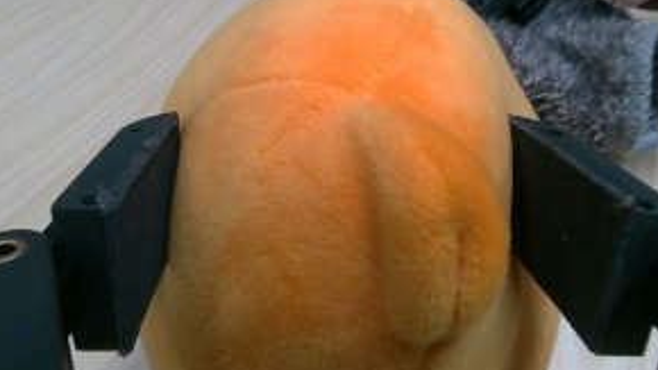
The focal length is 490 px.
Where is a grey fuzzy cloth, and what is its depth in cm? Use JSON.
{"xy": [593, 62], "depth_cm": 16.1}
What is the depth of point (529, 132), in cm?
8.8
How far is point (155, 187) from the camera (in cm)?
8.1
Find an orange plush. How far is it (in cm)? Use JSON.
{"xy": [346, 280], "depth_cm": 7.5}
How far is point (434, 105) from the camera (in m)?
0.08
